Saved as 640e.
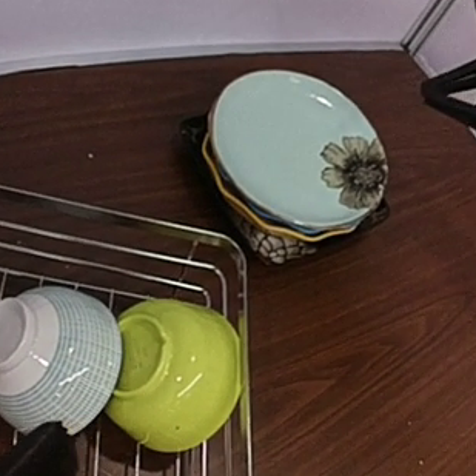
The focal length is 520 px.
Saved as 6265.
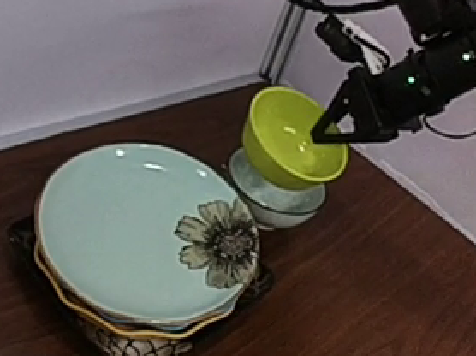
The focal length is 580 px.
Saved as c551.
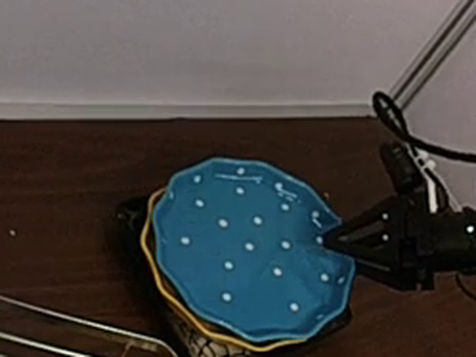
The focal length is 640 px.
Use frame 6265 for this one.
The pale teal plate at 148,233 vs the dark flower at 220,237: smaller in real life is the dark flower.
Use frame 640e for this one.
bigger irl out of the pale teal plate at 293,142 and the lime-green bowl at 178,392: the pale teal plate
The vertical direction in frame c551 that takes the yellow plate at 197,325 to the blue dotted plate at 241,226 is up.
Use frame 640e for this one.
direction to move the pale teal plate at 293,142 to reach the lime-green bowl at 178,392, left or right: left
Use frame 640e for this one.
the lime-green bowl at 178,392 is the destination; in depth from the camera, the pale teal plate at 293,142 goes closer
